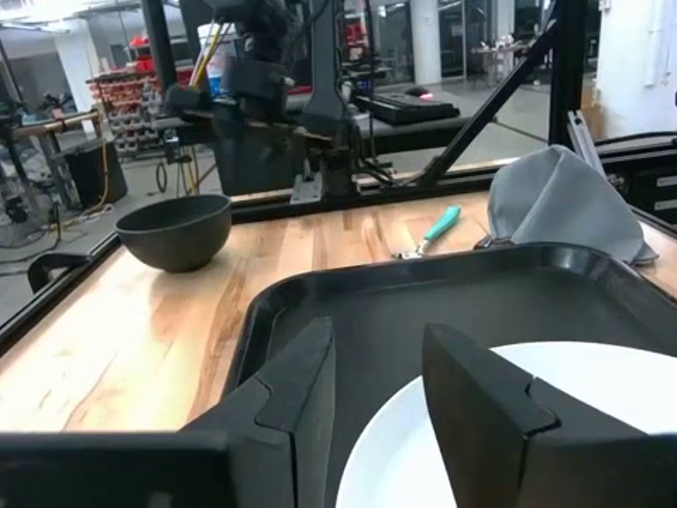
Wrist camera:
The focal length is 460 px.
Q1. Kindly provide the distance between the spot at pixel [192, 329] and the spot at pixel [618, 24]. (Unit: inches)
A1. That's roughly 162.2 in.

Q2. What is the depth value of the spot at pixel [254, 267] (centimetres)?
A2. The depth is 62.1 cm.

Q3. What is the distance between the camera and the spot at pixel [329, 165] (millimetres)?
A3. That's 791 mm.

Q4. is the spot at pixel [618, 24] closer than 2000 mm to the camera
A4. no

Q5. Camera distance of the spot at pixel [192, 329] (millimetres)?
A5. It's 493 mm away.

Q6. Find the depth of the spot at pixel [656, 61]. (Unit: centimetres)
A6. Looks like 334.1 cm.

